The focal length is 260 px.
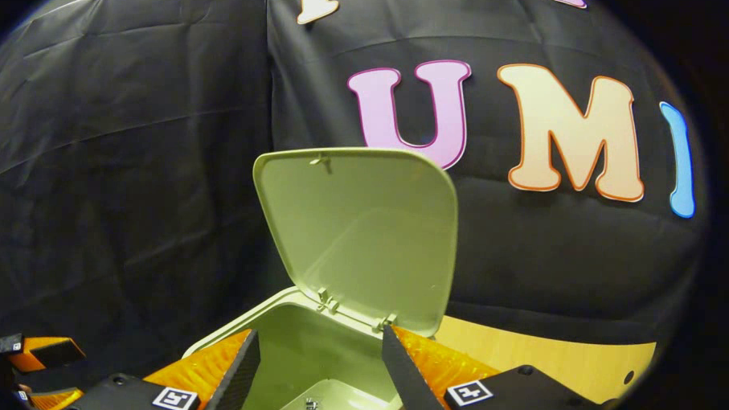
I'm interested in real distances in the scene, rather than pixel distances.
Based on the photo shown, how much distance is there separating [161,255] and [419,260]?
76.2cm

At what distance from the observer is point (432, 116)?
24.21 inches

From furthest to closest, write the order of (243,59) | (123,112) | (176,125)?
(243,59)
(176,125)
(123,112)

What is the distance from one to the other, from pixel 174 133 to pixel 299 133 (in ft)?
1.341

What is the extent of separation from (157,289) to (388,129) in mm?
872

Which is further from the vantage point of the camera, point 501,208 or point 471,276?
point 471,276

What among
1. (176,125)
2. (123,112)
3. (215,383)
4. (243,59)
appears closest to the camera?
(215,383)

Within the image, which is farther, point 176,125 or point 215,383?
point 176,125

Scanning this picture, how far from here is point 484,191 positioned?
600 millimetres

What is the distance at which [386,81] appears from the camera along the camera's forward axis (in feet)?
2.101

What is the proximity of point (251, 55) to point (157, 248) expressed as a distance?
83.4cm

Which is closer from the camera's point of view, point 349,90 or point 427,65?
point 427,65

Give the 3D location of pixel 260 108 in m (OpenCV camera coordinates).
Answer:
(-0.355, -0.415, 0.860)

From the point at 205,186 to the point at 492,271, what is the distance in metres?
0.895

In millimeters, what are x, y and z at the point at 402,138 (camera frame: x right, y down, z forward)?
(104, -198, 675)

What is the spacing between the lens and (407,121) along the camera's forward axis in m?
0.654

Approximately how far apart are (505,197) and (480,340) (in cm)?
37.1

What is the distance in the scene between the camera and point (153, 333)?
1.800 feet

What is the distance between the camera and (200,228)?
0.727 metres

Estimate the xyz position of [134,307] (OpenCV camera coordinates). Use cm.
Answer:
(-68.3, 33.4, 51.0)

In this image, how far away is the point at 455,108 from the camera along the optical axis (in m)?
0.577

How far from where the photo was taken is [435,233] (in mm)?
211

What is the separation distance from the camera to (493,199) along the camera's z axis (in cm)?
59.2
